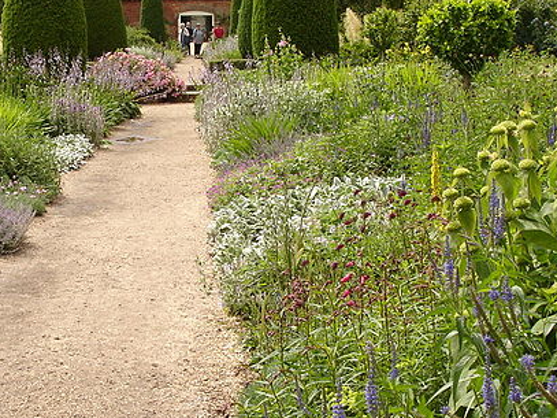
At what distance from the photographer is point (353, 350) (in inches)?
145

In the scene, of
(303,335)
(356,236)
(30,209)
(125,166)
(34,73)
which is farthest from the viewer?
(34,73)

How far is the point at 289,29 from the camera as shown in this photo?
16268mm

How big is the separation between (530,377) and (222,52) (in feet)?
76.4

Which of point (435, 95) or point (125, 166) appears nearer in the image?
point (435, 95)

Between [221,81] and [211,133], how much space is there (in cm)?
266

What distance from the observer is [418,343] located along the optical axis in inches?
133

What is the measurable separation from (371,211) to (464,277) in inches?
131

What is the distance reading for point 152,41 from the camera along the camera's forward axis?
3132 cm

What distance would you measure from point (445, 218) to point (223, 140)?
7.06 m

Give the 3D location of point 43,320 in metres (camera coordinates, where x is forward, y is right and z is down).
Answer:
(5.68, -1.46, 0.69)

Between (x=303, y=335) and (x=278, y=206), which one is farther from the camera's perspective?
(x=278, y=206)

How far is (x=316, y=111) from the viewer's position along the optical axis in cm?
1032

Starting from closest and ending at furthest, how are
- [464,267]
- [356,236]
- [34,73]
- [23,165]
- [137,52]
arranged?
1. [464,267]
2. [356,236]
3. [23,165]
4. [34,73]
5. [137,52]

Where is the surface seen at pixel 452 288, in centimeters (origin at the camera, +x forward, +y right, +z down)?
(258, 47, 22)

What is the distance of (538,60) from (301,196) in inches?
266

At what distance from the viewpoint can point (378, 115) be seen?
815cm

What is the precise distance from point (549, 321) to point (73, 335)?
363 centimetres

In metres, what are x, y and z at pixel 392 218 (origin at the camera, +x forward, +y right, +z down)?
(4.71, 0.57, 0.05)

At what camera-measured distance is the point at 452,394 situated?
2395mm

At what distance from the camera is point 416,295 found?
13.3ft

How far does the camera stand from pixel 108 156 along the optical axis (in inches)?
479

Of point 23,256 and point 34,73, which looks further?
point 34,73
